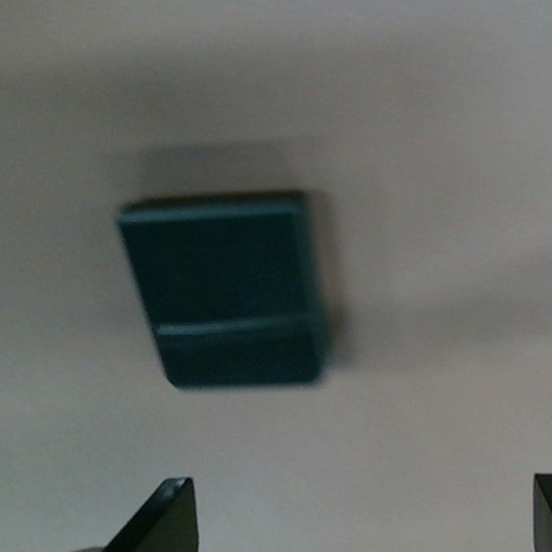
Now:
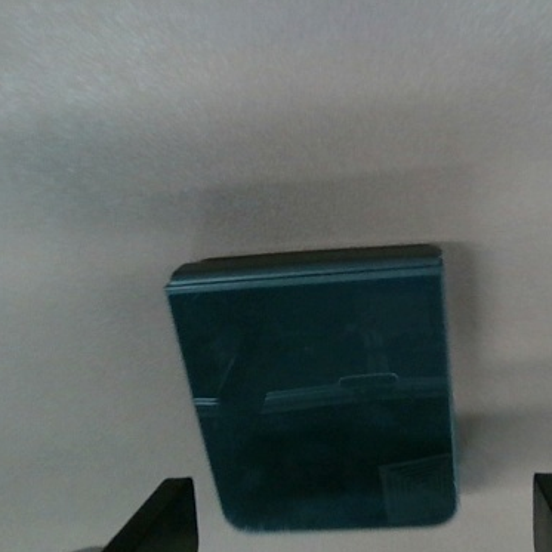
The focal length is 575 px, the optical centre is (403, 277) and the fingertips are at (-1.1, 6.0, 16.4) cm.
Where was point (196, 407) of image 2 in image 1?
[146, 310]
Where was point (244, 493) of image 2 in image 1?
[185, 369]
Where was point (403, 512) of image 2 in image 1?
[284, 375]
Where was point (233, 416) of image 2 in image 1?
[178, 319]
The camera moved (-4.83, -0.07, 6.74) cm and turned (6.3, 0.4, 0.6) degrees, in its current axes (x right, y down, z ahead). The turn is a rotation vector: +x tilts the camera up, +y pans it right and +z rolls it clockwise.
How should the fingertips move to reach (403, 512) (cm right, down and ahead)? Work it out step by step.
Same point in image 1: (284, 375)
Lens distortion: small
Corrected for the turn = (284, 375) rotated by (-6.3, -0.4, -0.6) degrees = (278, 443)
Parallax in x = 278 - 403 = -125 px
Pixels from centre = 278 - 403 = -125 px
Depth = (focal length * move right - pixels from centre * move ahead) / parallax = (575 * (-4.83) - (-125) * 6.74) / (-125) = (-2777.25 - (-842.5)) / (-125) = -1934.75 / (-125) = 15.5 cm
Right of the camera = (x - centre x) * depth / focal length = (403 - 403) * 15.5 / 575 = 0.0 cm
Down from the camera = (y - centre y) * depth / focal length = (512 - 277) * 15.5 / 575 = 6.3 cm
From the fingertips = (right, down, depth) - fingertips = (0.0, 6.3, 15.5) - (-1.1, 6.0, 16.4) = (1.1, 0.3, -0.9) cm
Between the fingers? yes
